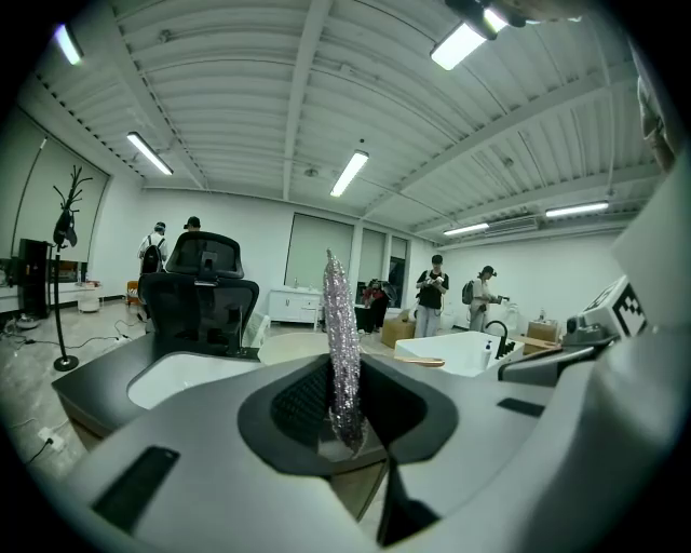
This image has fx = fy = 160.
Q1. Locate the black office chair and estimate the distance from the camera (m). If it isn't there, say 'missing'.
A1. (200, 291), 0.5 m

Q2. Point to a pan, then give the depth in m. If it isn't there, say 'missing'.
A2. missing

